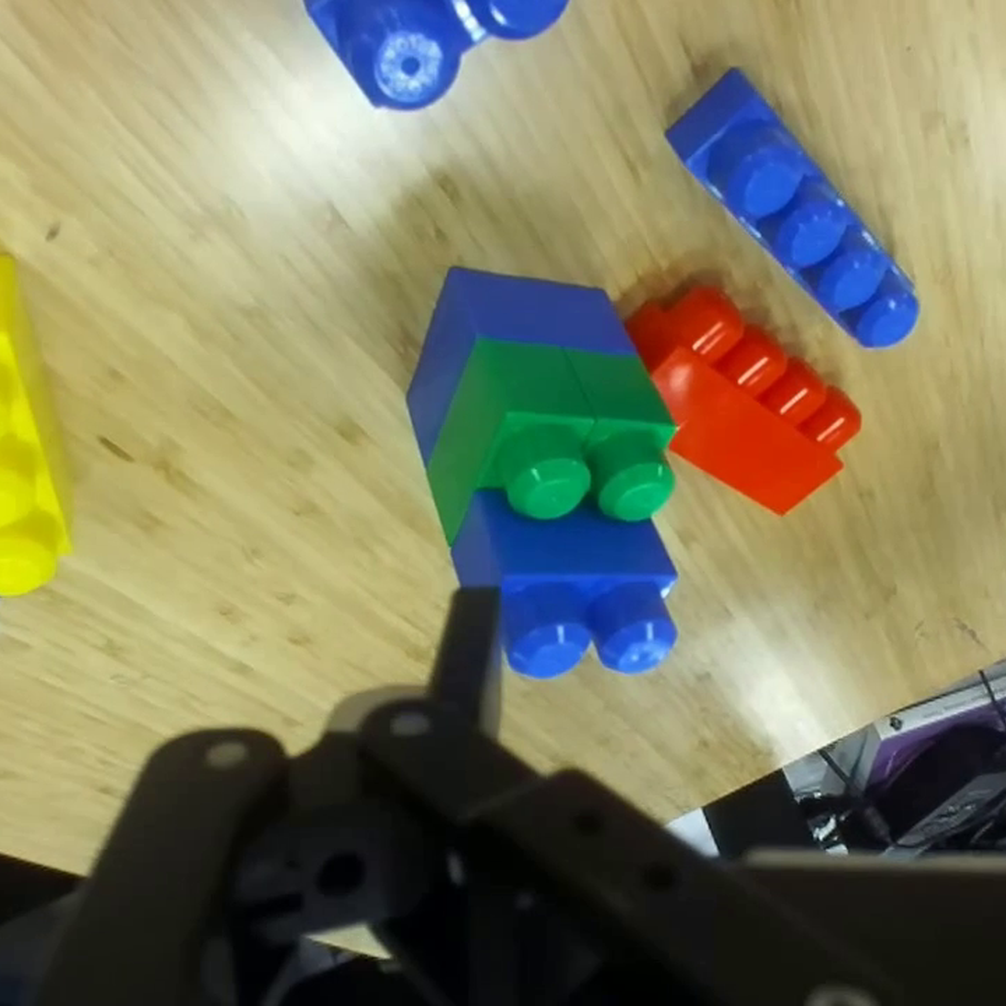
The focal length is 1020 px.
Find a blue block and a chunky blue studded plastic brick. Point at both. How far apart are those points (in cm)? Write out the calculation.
Blue block: at (735, 144), depth ≈ 32.6 cm
Chunky blue studded plastic brick: at (580, 567), depth ≈ 32.5 cm
Gap in the image plane ≈ 14.3 cm
Depth gap = 32.6 - 32.5 = 0.1 cm
Total distance = sqrt(gap in the image plane^2 + depth gap^2) = sqrt(14.3^2 + 0.1^2) = 14.3 cm
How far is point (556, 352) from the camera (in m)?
0.347
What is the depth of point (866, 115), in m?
0.362
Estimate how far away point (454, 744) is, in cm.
11.2
